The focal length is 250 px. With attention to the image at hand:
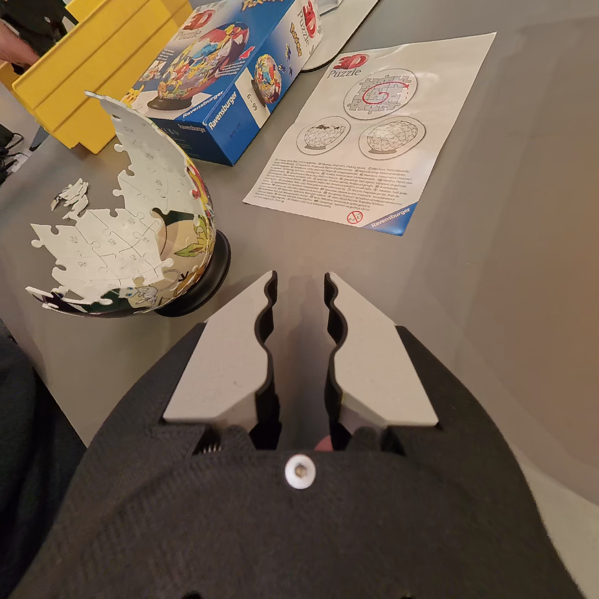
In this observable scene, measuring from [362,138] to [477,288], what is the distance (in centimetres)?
16.0

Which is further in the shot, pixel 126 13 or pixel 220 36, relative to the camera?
pixel 126 13

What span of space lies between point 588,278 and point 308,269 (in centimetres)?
15.2

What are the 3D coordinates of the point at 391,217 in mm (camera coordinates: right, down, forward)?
(66, -58, 179)

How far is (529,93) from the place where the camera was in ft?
0.587

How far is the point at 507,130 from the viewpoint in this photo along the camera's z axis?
0.571ft

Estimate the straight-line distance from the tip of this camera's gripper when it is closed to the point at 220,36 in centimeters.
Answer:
31.5

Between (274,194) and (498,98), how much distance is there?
0.183 meters

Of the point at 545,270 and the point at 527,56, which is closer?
the point at 545,270

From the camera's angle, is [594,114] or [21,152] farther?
[21,152]

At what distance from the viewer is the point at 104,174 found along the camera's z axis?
1.197 ft

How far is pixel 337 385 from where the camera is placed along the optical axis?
7.2cm

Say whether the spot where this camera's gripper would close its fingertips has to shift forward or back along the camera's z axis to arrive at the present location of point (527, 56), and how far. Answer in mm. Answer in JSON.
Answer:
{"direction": "forward", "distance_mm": 39}

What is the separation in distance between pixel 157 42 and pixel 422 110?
1.395 ft

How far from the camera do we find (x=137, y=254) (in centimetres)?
22.5

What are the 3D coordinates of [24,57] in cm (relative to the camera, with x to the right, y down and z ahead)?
(-37.4, -32.9, 34.2)

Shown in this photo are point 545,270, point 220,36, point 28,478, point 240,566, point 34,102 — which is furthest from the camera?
point 34,102

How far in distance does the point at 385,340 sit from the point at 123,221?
0.243 m

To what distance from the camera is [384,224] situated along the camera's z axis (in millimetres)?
179

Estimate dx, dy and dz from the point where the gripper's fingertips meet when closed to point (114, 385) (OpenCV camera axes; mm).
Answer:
(-151, 85, 53)

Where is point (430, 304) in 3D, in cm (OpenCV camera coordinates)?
(7.7, 0.3, 14.8)

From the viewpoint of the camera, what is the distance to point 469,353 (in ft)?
0.432

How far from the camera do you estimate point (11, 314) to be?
303mm

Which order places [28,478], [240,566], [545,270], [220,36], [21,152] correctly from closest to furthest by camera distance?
[240,566] → [545,270] → [28,478] → [220,36] → [21,152]

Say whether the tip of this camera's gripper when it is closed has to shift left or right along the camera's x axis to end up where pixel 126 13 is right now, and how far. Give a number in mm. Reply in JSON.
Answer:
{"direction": "left", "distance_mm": 234}

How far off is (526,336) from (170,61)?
0.446 m

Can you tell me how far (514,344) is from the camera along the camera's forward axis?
12.7 cm
